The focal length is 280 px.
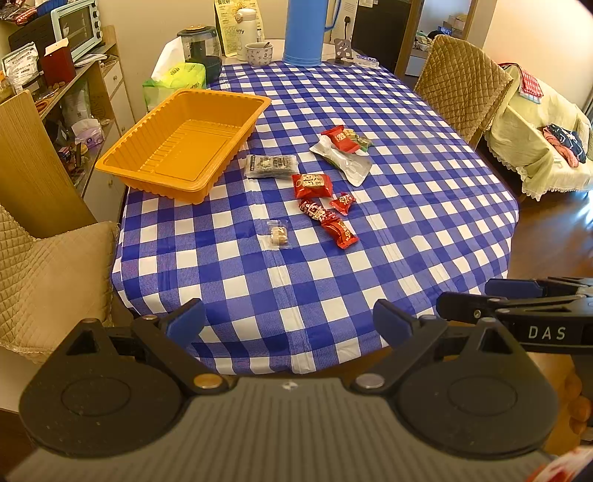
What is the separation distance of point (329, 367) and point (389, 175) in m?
0.343

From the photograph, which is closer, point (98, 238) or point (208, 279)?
point (208, 279)

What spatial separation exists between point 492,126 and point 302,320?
2215 mm

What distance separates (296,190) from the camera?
40.0cm

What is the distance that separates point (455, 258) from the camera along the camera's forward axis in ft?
1.223

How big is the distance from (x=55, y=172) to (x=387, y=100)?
1.052 m

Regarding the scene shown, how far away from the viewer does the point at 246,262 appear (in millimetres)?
344

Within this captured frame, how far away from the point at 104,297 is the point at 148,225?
436mm

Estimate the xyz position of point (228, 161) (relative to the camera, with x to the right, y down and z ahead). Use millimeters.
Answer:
(-100, -120, 434)

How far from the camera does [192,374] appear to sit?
61 millimetres

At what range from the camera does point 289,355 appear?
28.8 centimetres

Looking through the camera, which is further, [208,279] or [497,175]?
[497,175]

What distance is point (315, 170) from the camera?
0.460 meters

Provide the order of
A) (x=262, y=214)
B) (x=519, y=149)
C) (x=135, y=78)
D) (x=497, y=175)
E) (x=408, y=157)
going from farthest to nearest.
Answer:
(x=497, y=175) > (x=519, y=149) > (x=135, y=78) > (x=408, y=157) > (x=262, y=214)

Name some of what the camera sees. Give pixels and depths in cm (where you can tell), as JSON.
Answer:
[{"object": "empty orange tray", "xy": [185, 141], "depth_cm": 48.9}, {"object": "table", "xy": [219, 272], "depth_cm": 33.5}, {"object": "green bag", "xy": [178, 79], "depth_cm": 51.8}, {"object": "glass jar", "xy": [200, 44]}, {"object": "blue checked cloth", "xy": [333, 281], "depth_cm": 34.0}, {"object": "grey packet", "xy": [271, 166], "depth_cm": 42.8}]

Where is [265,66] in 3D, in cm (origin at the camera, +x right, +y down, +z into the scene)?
(-7.6, -52.1, 74.2)

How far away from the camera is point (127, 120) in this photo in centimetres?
128.8

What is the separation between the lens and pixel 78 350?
2.57 inches
